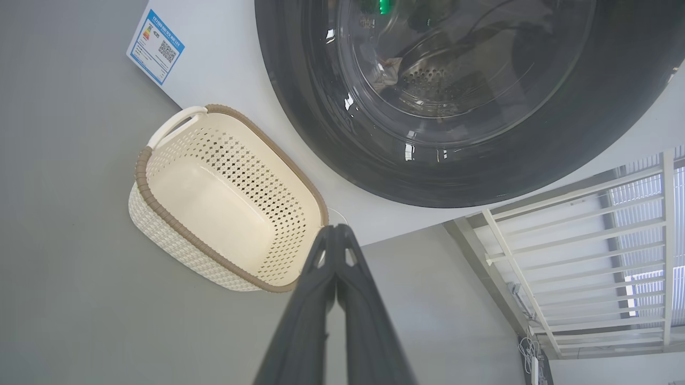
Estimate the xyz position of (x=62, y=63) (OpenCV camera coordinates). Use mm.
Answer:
(-428, -195, 369)

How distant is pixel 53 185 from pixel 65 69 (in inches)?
7.65

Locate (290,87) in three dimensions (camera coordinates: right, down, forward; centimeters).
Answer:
(-6.8, -13.3, 34.2)

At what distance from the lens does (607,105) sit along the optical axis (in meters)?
0.27

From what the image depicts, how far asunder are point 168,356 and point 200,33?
0.45m

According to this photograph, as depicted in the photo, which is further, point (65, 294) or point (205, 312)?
point (205, 312)

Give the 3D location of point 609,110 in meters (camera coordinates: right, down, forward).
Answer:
(0.296, -0.088, 0.271)

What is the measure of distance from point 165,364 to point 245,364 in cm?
13.2

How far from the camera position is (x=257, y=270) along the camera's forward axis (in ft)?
1.46

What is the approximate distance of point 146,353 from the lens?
0.33m

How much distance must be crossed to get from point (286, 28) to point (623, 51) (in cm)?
36.1

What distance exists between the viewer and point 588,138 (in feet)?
0.95

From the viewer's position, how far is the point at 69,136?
349 mm

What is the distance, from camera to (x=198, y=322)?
0.40 metres

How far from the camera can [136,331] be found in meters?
0.33

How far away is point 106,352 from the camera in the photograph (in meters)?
0.30

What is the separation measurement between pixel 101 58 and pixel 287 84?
13.36 inches

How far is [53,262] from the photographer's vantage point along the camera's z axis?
29.3 cm

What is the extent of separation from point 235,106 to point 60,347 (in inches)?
14.43
